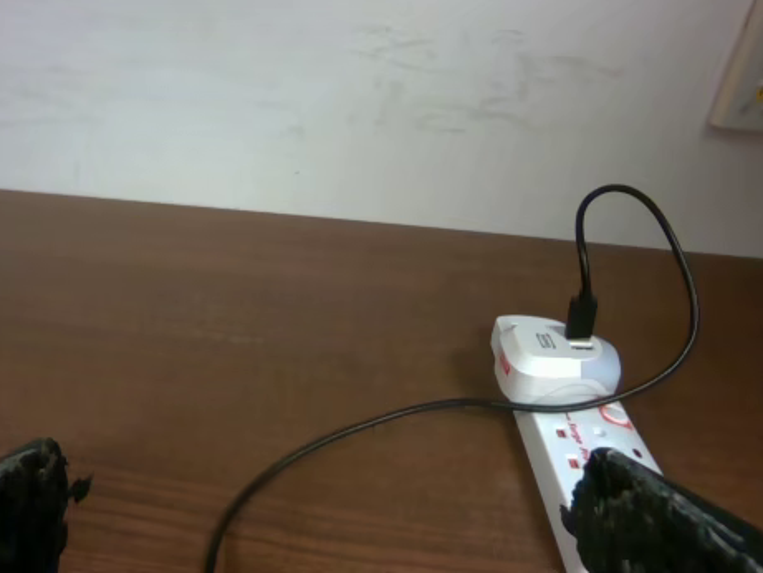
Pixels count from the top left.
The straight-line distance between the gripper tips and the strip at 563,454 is 25.1cm.
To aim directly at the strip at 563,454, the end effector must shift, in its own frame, down.
